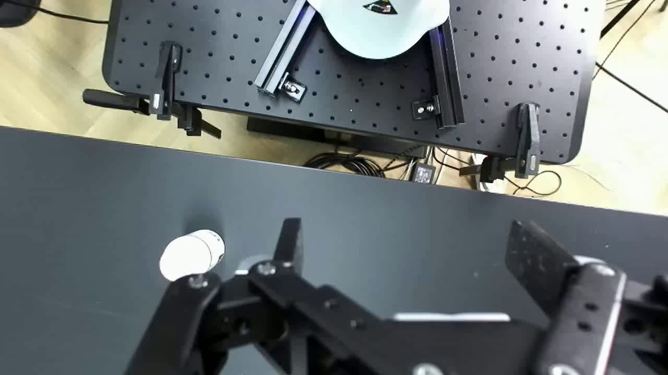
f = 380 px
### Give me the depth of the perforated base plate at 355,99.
54.2 centimetres

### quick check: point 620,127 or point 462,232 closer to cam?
point 462,232

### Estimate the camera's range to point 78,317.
54.0 centimetres

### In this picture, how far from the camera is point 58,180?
53.6 centimetres

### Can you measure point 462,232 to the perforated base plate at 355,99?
24.5 centimetres

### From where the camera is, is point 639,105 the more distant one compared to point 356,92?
yes

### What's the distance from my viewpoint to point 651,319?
11.1 centimetres

